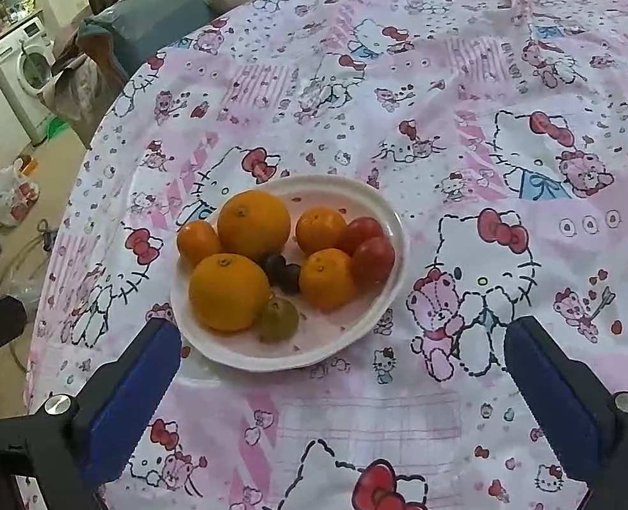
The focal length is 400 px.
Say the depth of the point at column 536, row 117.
about 13.8 inches
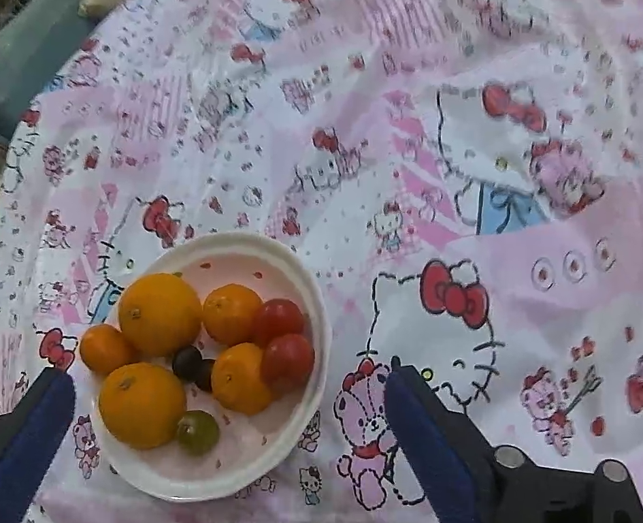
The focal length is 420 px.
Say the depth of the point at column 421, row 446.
about 3.6 inches
